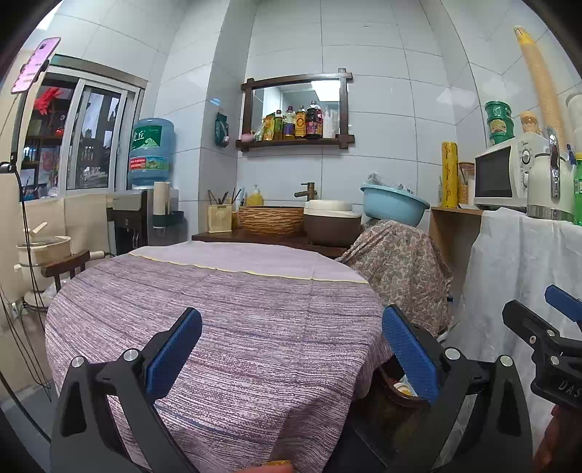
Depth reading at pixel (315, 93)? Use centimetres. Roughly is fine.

122 centimeters

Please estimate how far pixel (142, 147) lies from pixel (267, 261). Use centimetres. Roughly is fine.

95 centimeters

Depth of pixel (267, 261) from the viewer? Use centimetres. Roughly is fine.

64 centimeters

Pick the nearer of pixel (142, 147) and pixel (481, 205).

Pixel (481, 205)

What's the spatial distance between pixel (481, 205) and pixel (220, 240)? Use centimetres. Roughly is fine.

123 centimeters

